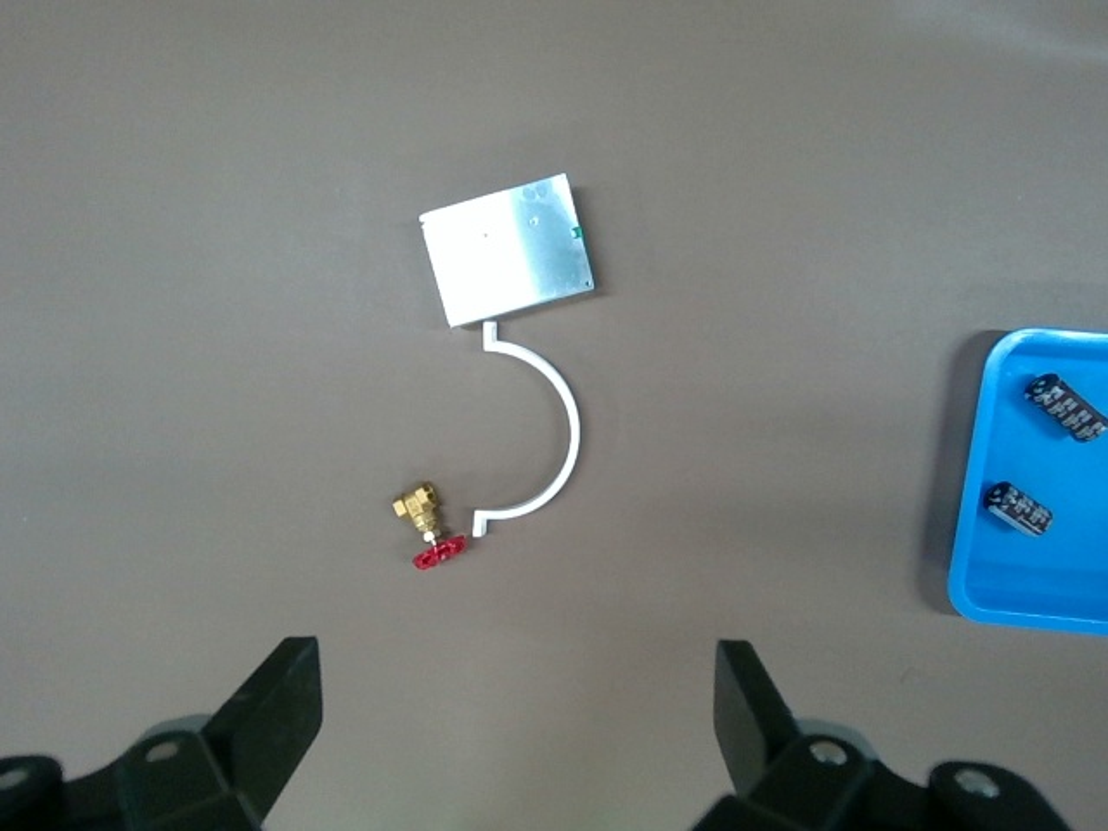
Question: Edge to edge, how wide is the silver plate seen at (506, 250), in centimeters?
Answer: 12.9 cm

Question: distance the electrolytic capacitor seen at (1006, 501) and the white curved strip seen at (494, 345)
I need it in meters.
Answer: 0.469 m

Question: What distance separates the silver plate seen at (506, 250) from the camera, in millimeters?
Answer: 571 mm

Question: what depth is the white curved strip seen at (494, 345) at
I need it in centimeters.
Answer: 60.0 cm

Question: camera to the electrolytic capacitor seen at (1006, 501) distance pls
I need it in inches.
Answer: 22.9 in

